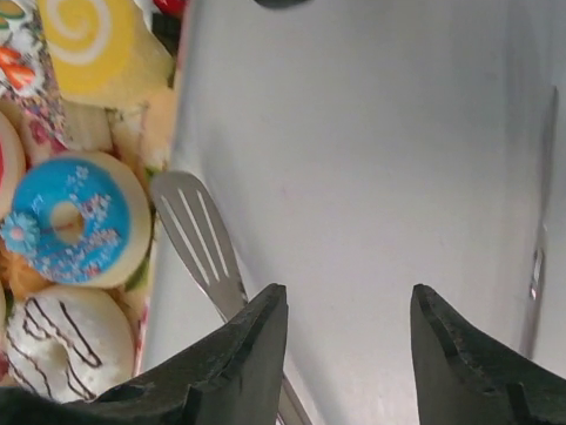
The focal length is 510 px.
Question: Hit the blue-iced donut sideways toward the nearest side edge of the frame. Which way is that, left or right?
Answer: Left

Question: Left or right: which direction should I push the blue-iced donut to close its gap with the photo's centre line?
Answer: Right

